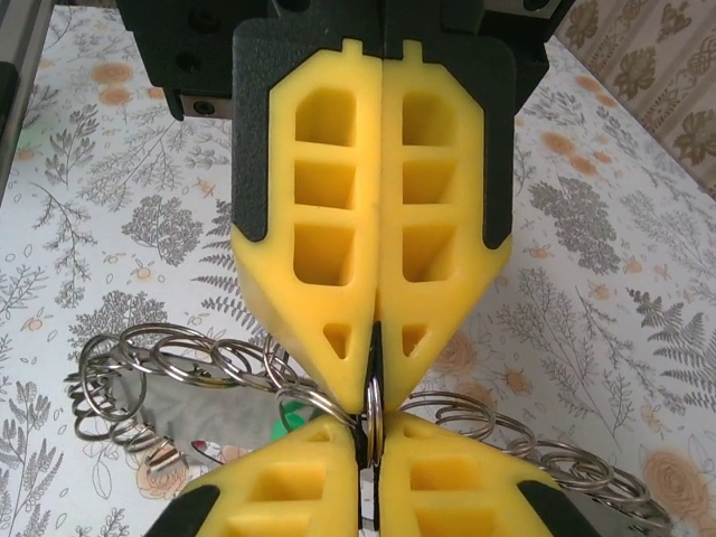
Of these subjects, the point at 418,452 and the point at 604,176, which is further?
the point at 604,176

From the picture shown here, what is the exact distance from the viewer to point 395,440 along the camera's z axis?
76mm

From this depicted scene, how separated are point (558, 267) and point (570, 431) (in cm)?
15.0

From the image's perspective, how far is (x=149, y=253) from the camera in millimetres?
327

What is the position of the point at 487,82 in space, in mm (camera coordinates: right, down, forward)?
(24, -35, 83)

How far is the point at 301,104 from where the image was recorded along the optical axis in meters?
0.077

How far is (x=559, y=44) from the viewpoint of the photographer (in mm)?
686

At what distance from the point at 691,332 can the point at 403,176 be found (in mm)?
409

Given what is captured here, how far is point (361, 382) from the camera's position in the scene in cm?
7.6

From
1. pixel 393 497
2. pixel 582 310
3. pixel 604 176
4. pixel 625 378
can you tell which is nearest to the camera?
pixel 393 497

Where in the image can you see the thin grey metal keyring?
(376,405)

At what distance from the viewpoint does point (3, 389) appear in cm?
25.4

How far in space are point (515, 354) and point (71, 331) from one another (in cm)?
31.0

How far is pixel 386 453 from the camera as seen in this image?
7.1 cm

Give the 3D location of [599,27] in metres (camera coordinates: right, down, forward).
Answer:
(0.368, -0.373, 0.669)

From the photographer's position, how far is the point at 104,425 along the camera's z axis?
9.91 inches

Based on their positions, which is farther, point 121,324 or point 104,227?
point 104,227

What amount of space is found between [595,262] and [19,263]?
0.469m
